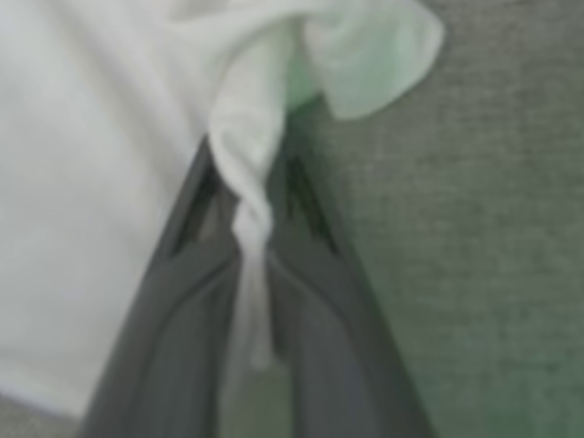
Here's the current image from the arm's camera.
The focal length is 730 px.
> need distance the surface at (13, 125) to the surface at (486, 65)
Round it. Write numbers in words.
seven centimetres
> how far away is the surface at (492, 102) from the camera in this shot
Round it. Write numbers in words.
ten centimetres
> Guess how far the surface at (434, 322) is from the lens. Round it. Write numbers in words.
ten centimetres
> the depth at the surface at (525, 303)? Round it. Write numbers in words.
ten centimetres
